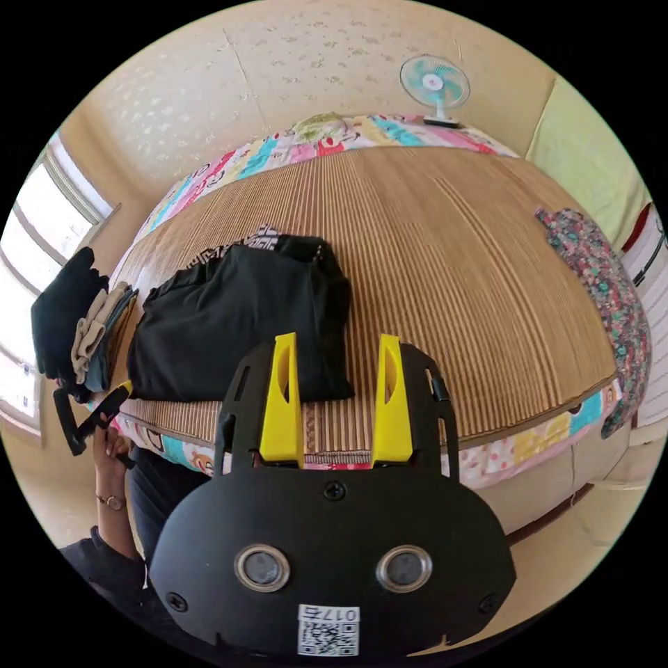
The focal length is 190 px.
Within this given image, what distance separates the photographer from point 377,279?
27.5cm

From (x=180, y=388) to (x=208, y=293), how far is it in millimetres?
173

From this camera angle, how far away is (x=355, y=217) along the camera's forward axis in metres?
0.343

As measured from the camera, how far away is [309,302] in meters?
0.227

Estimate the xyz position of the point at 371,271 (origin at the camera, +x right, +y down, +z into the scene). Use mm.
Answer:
(58, -108, 284)

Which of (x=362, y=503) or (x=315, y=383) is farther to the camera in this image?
(x=315, y=383)

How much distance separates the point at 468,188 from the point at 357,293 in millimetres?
443

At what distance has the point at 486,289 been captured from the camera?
0.236 m

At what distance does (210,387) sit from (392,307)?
28.3cm

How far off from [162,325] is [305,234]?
33.6 cm

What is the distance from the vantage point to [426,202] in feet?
1.075

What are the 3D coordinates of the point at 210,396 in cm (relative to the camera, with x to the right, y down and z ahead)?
(-18.0, 8.1, 24.7)

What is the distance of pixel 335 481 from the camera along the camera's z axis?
4.7 cm

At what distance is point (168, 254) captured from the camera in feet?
1.580

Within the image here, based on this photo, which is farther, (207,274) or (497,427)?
(207,274)

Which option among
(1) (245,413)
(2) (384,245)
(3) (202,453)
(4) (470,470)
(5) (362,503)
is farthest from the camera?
(2) (384,245)

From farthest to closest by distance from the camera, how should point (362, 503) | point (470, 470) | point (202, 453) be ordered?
point (202, 453)
point (470, 470)
point (362, 503)

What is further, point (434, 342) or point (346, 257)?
point (346, 257)

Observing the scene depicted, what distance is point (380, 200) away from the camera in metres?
0.353

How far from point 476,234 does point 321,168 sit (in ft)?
1.665

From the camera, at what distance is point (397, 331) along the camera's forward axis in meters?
0.239

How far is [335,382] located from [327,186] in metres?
0.501

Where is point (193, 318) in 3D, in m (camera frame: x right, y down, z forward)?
(-0.250, -0.042, 0.296)
